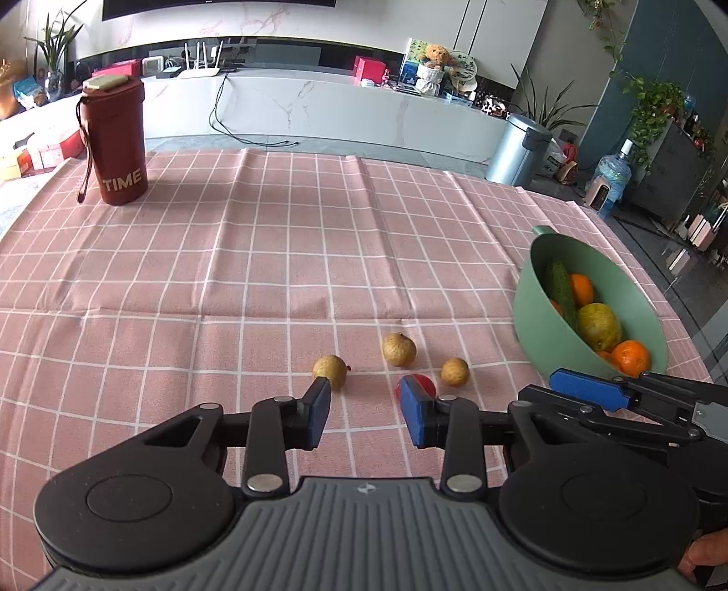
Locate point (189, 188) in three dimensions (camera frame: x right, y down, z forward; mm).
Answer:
(-228, -149, 379)

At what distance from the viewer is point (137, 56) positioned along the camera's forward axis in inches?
43.57

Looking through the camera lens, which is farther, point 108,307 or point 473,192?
point 473,192

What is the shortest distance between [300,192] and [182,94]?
1354mm

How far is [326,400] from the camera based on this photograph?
0.13 metres

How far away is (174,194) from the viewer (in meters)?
0.36

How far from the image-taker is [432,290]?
1.112ft

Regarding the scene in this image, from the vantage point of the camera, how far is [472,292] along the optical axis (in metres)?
0.35

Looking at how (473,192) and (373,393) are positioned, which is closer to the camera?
(373,393)

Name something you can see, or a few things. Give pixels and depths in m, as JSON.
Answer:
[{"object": "pink checked tabletop", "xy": [227, 273], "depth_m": 0.297}]

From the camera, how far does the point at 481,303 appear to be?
33.9cm

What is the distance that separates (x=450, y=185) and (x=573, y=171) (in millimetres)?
2074

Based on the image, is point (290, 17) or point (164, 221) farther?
point (290, 17)

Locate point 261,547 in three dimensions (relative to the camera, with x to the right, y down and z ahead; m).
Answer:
(-0.017, 0.039, 0.042)

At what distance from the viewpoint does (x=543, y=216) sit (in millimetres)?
540

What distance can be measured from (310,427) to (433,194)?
0.45 m

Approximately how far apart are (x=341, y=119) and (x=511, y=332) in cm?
149.5

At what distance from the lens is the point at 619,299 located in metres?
0.33
